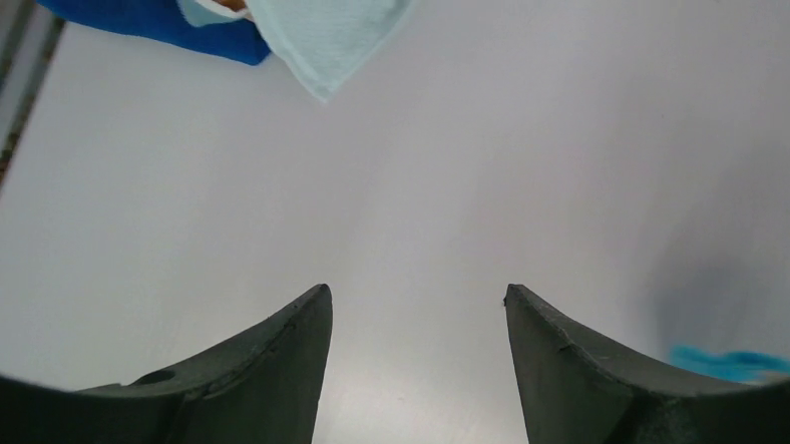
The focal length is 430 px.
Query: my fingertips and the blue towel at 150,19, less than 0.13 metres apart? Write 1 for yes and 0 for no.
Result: 0
